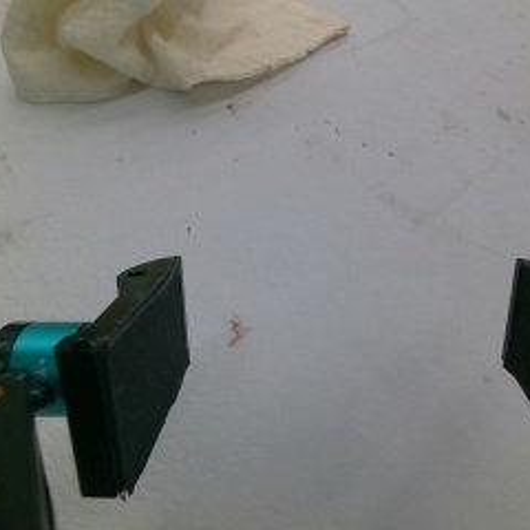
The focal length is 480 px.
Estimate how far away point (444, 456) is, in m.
0.146
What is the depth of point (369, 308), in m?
0.178
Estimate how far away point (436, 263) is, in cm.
19.2
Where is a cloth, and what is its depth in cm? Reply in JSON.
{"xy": [85, 47], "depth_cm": 22.9}
